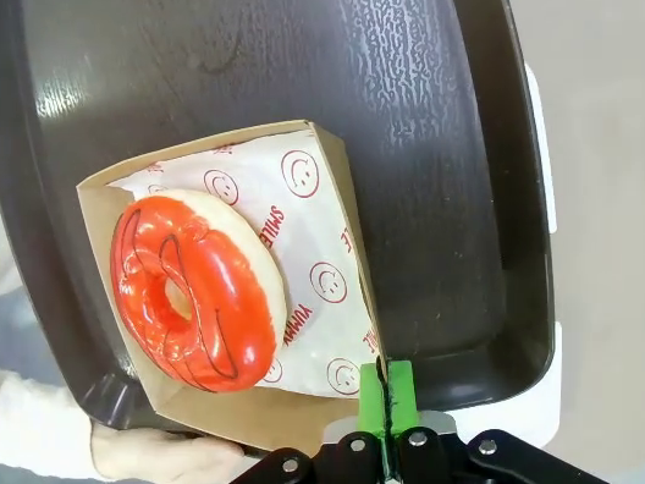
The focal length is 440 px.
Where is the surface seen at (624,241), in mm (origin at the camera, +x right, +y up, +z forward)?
(321, 4, 396)

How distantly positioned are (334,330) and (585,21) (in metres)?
0.39

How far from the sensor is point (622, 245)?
39.7 cm

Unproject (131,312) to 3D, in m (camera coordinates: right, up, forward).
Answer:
(-0.088, -0.031, 0.189)

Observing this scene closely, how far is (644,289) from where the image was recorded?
40.6 cm

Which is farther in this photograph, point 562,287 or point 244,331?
point 562,287

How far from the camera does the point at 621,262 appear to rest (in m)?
0.40

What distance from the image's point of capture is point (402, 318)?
24.2 centimetres

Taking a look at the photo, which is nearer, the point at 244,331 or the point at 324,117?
the point at 244,331

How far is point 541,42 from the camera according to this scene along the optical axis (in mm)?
355

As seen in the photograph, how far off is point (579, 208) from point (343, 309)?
1.120ft

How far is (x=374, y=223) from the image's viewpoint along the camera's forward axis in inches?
8.97

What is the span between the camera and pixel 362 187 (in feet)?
0.73

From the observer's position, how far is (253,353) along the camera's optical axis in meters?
0.17

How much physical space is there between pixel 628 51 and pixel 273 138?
15.77 inches

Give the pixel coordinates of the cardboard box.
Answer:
(244, 410)

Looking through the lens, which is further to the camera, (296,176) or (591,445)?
(591,445)

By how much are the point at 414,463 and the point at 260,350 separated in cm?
8.8
